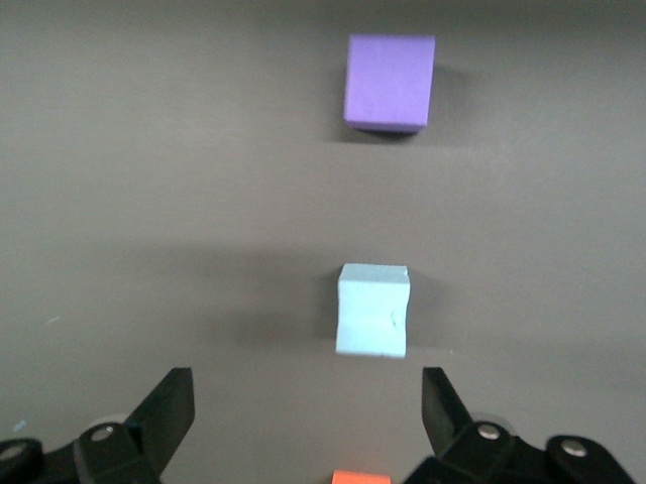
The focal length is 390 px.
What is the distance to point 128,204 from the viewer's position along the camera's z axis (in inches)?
15.45

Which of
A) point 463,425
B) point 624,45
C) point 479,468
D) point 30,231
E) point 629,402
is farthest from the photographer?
point 30,231

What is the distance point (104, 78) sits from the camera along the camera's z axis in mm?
373

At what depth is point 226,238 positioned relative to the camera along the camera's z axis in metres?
0.383

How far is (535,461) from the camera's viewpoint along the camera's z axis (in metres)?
0.100

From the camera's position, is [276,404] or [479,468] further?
[276,404]

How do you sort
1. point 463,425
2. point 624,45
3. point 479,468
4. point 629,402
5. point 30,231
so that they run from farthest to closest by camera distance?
point 30,231 > point 629,402 > point 624,45 > point 463,425 > point 479,468

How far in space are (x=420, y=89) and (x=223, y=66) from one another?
185 millimetres

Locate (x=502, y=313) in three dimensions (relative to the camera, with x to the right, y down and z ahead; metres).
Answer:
(0.162, 0.064, 0.358)

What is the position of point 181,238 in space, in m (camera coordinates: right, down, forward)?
(-0.145, -0.005, 0.390)

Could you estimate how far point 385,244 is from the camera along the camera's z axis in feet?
1.188

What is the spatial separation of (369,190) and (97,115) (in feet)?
0.908

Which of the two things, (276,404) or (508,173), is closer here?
(508,173)

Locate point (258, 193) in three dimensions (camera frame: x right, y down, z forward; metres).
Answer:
(-0.063, -0.048, 0.371)

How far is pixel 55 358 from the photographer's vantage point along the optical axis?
1.442 ft

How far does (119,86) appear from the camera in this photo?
372 millimetres

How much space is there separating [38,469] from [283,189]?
292mm

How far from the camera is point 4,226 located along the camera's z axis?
41.8 cm

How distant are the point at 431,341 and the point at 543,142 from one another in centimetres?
20.2

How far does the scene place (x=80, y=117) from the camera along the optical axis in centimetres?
38.4

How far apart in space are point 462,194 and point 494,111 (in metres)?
0.073

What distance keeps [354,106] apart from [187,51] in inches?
7.10

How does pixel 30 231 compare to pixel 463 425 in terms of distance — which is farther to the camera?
pixel 30 231
